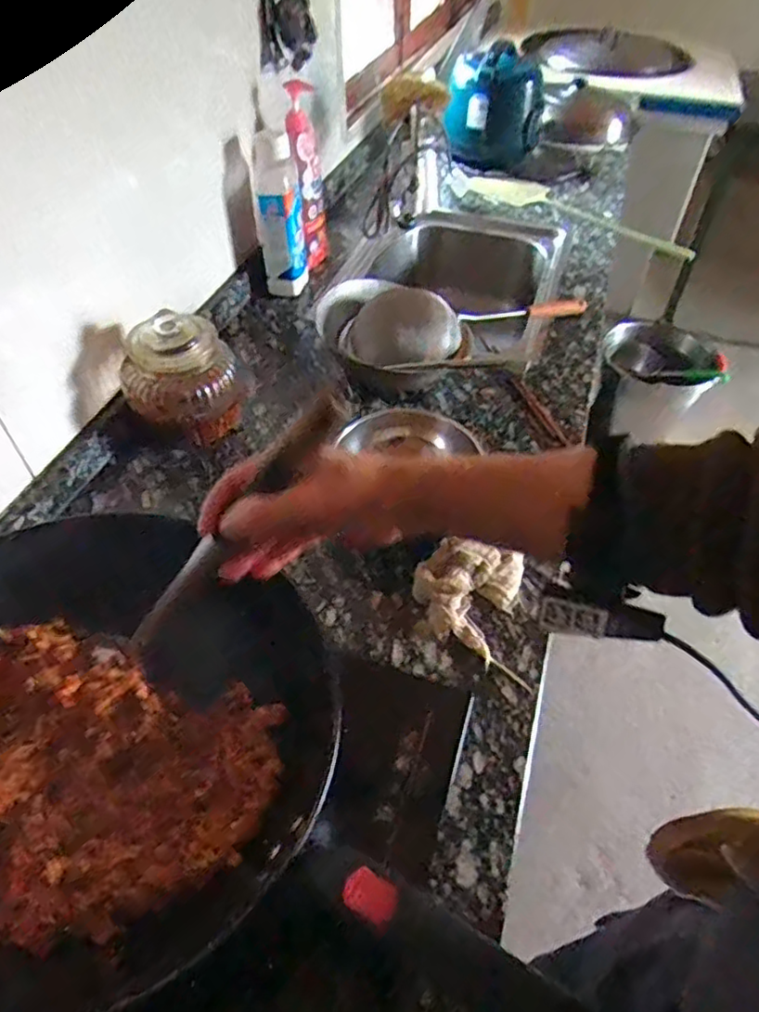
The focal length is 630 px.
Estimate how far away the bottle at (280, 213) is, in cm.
102.7
